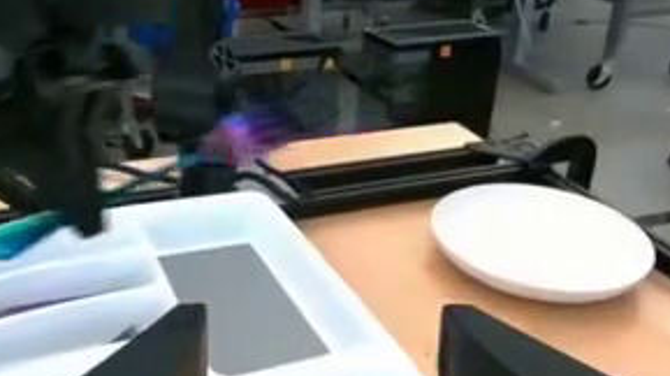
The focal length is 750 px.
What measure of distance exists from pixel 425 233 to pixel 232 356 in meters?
0.264

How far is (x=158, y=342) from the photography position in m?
0.087

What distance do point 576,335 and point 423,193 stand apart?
0.796 ft

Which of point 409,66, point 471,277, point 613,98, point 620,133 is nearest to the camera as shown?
point 471,277

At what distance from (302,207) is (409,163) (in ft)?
0.509

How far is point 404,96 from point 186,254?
204.1 cm

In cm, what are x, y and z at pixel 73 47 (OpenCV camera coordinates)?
(-12.5, -6.7, 34.6)

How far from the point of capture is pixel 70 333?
51.8cm

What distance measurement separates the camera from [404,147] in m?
0.913

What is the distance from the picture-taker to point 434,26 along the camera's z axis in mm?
2749

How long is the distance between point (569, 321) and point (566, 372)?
571mm

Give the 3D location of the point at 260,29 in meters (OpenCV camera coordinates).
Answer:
(-0.350, -0.729, 3.439)

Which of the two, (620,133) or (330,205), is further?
(620,133)

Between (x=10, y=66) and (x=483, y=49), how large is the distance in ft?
8.323

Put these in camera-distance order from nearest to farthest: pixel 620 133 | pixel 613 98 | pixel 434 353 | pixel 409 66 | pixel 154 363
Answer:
pixel 154 363, pixel 434 353, pixel 409 66, pixel 620 133, pixel 613 98

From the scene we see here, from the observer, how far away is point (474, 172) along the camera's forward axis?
0.834 meters

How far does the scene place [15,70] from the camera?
0.315m

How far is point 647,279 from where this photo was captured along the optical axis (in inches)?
27.25

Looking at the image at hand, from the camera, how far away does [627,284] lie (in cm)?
63.7

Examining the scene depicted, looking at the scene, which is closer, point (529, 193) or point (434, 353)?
point (434, 353)

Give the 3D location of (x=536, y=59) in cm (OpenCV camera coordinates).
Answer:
(105.0, -68.0, 411.4)

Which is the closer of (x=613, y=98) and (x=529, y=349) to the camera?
(x=529, y=349)

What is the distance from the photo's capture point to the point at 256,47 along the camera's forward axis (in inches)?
100.00
